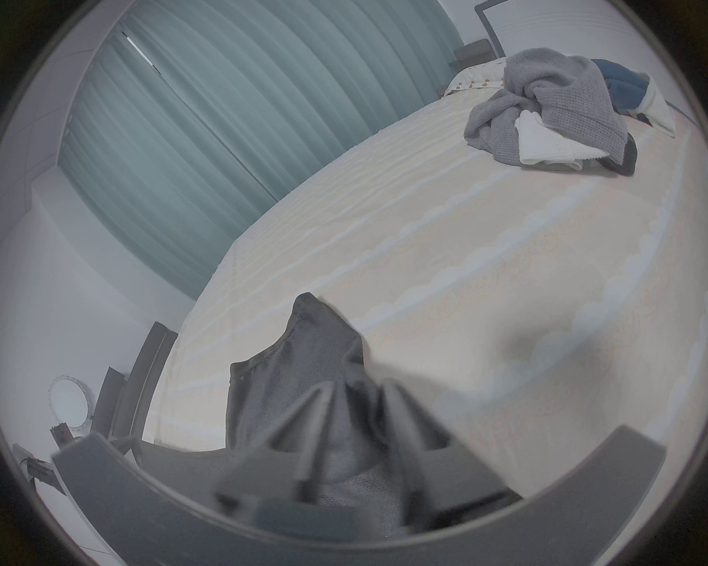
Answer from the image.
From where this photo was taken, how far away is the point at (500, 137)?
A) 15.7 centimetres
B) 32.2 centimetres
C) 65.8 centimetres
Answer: A)
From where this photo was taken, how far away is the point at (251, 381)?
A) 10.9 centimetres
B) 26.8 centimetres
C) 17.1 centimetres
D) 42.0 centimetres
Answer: C)
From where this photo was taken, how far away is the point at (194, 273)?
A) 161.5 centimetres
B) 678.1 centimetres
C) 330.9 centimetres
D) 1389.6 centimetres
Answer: A)
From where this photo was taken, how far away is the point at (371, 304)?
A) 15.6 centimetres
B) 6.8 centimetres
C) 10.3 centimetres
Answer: A)
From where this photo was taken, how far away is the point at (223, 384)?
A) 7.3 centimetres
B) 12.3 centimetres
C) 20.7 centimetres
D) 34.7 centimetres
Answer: C)
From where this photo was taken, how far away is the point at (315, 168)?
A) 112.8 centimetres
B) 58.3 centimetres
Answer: A)
